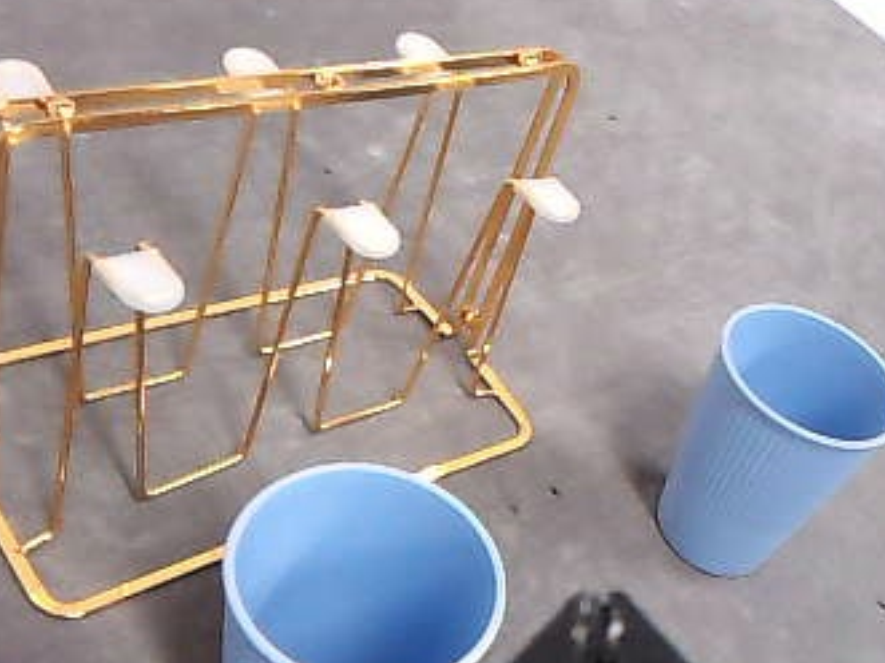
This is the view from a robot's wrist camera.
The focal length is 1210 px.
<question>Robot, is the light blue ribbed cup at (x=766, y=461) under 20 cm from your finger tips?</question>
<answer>No</answer>
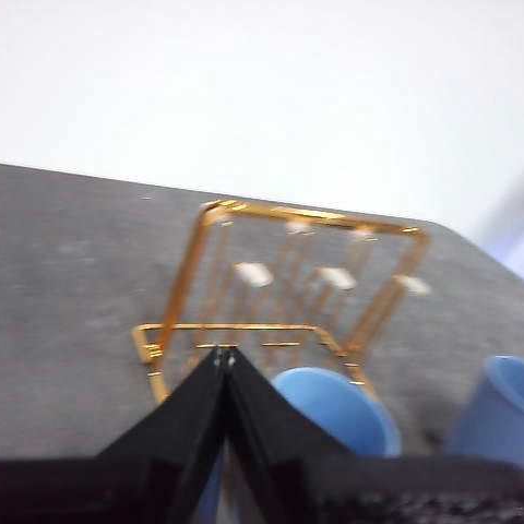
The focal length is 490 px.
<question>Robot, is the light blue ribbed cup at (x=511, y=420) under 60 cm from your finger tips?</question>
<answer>Yes</answer>
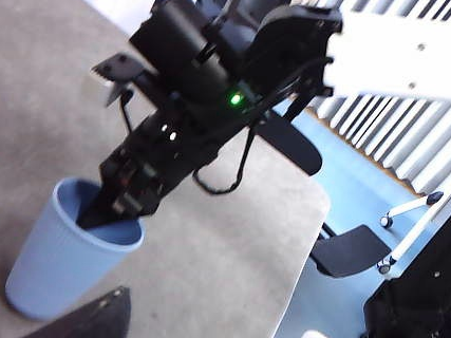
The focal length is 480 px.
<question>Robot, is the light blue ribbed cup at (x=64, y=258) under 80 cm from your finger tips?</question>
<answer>Yes</answer>
